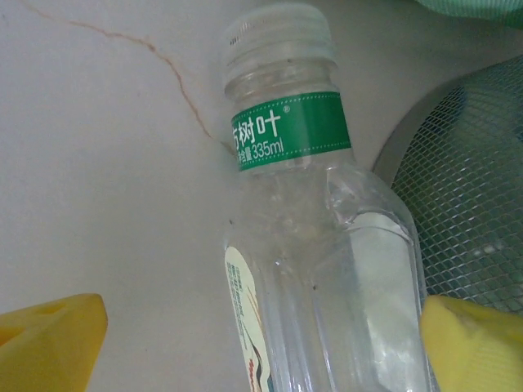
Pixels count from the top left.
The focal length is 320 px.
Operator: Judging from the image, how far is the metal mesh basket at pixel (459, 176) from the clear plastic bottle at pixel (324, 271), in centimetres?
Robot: 6.6 cm
